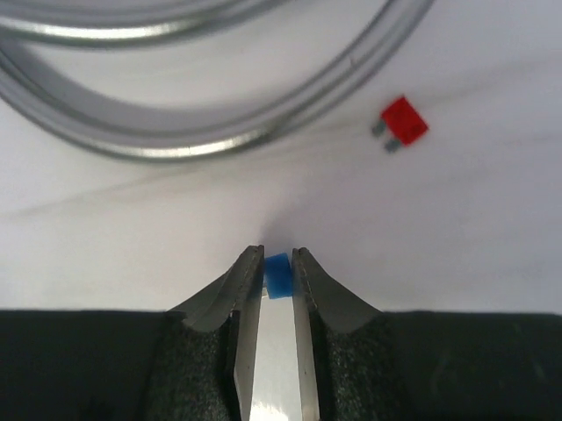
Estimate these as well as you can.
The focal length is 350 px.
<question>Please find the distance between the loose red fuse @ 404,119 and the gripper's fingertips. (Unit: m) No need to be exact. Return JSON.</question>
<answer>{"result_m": 0.08}</answer>
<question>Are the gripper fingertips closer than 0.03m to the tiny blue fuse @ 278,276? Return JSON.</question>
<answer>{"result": true}</answer>
